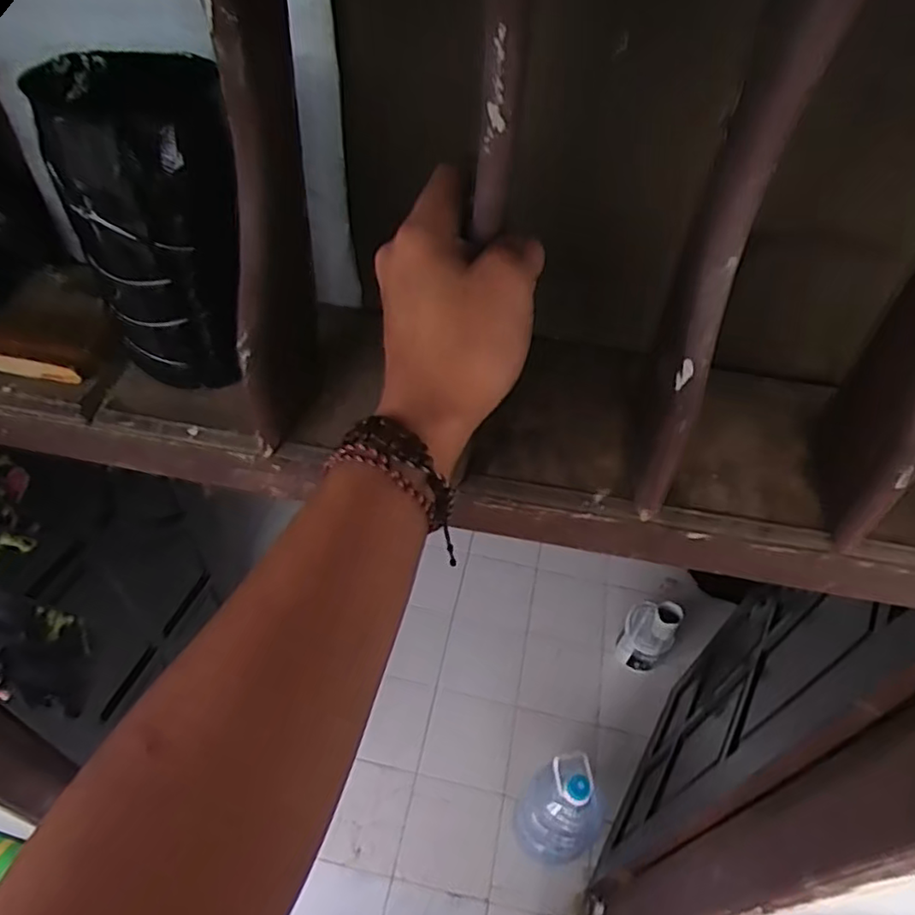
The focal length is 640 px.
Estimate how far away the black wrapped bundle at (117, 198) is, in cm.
34.0
